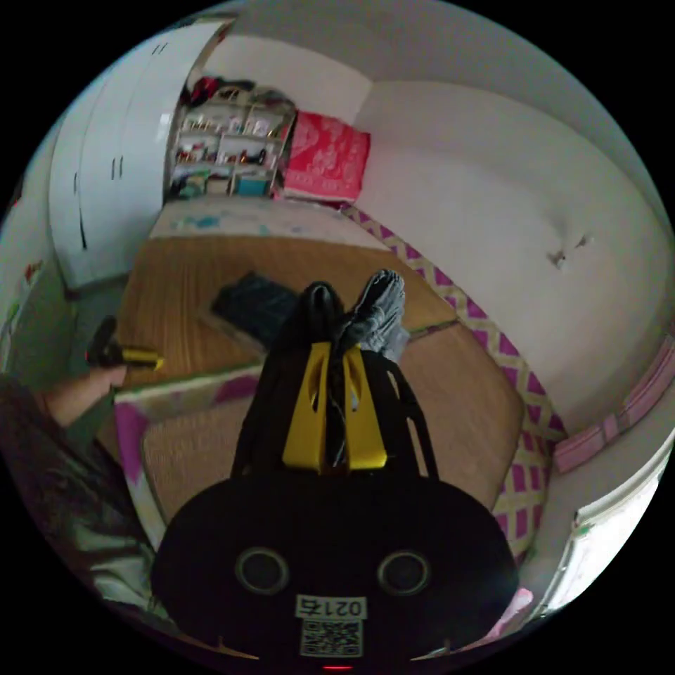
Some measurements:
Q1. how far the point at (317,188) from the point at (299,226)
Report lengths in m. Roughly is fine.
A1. Around 0.84 meters, point to point.

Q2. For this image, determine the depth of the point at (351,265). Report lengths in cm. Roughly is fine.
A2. Roughly 128 centimeters from the viewpoint.

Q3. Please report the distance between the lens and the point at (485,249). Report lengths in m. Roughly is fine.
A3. Depth: 1.22 meters.

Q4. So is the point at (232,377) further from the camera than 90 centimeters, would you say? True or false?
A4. false

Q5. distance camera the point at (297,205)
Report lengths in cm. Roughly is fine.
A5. It's 189 centimeters away.

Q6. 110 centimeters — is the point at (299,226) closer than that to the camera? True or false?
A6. false

